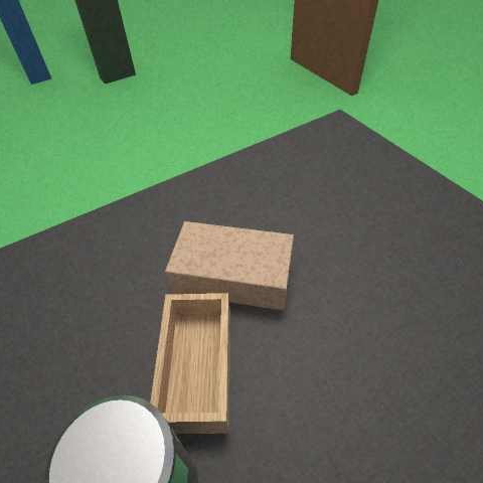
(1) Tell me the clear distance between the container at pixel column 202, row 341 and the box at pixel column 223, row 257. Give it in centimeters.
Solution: 1 cm
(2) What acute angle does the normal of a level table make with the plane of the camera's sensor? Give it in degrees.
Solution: 50 deg
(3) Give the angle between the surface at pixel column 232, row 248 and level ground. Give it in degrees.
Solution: 0 deg
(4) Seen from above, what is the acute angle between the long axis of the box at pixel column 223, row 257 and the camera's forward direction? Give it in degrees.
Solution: 77 deg
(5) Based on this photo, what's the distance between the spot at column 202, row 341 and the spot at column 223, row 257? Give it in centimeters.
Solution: 8 cm
